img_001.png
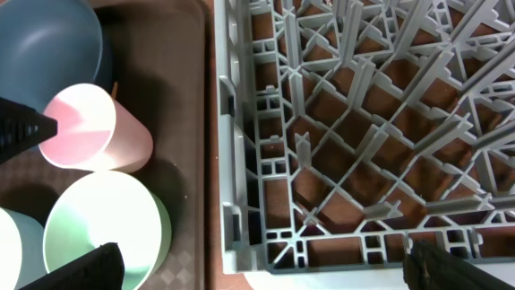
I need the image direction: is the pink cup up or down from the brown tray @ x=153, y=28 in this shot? down
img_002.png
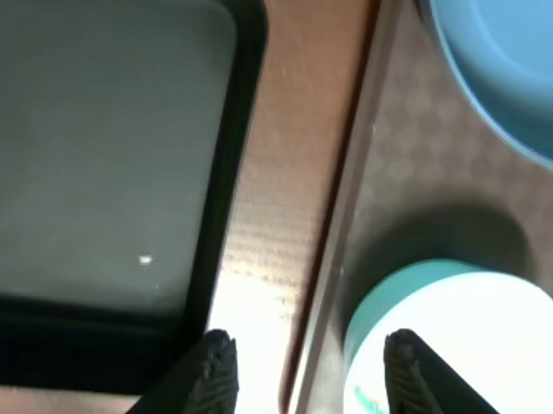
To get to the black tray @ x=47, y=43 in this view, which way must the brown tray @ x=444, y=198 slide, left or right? left
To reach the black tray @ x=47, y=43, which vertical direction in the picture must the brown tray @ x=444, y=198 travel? up
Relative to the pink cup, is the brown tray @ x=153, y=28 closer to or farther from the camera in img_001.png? farther
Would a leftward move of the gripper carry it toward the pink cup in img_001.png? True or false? true
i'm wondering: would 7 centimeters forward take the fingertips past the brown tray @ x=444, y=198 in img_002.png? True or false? false
